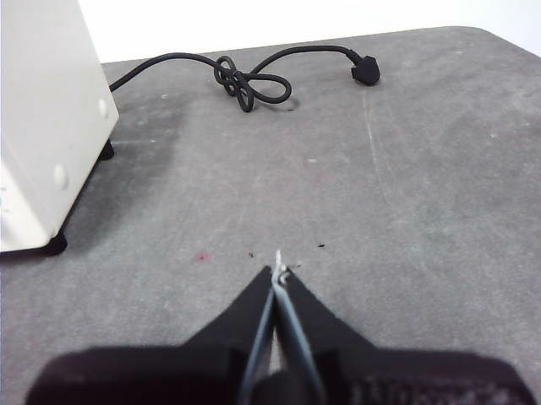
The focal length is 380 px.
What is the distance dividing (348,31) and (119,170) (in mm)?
515

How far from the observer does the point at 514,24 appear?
2.357 feet

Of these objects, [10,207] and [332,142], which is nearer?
[10,207]

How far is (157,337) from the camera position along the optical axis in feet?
0.765

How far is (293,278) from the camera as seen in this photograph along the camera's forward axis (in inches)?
4.49

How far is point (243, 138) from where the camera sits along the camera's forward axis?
0.424m

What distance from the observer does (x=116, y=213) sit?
33.3cm

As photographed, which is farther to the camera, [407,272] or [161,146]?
[161,146]

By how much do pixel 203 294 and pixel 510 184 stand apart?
267 millimetres

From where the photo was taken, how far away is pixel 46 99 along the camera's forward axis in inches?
10.80

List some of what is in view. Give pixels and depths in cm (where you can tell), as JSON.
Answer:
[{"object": "cord", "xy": [254, 80]}, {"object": "oven", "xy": [46, 126], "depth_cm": 27.2}]

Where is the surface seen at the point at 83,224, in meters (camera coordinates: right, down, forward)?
(-0.164, 0.020, 0.324)

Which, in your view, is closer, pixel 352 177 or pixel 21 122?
pixel 21 122

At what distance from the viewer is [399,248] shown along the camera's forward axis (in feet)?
0.905

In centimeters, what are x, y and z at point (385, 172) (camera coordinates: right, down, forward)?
(10.0, -2.7, 35.1)

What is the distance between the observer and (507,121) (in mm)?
406

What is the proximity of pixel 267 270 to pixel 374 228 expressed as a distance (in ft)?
0.622

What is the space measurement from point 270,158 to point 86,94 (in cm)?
17.7
